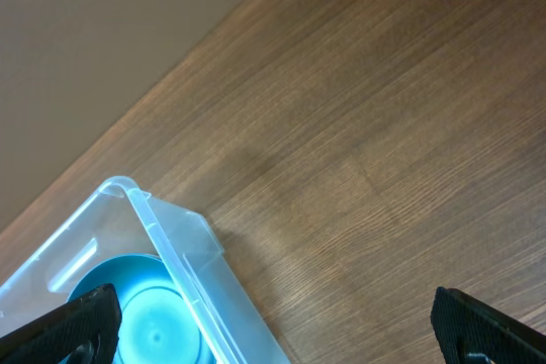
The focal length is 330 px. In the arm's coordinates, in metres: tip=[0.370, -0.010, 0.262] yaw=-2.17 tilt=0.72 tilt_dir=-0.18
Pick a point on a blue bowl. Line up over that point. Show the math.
Blue bowl: at (160, 335)
Where the gripper would land: (371, 266)
Error right in the picture: about -0.238 m
Error up in the picture: about -0.081 m
Picture right, in the arm's axes = (cos(yaw), sin(yaw)) = (cos(-2.17), sin(-2.17)) = (-0.564, -0.826)
Picture up, in the arm's axes = (-sin(yaw), cos(yaw)) = (0.826, -0.564)
Move = error right * picture right + error up * picture up = -0.238 * (-0.564, -0.826) + (-0.081) * (0.826, -0.564) = (0.067, 0.242) m
Target = tip + move = (0.370, -0.010) + (0.067, 0.242) = (0.437, 0.232) m
Length of the move = sqrt(0.067^2 + 0.242^2) = 0.251 m
Lined up to begin with (within 0.02 m)? 0.251 >= 0.02, so no
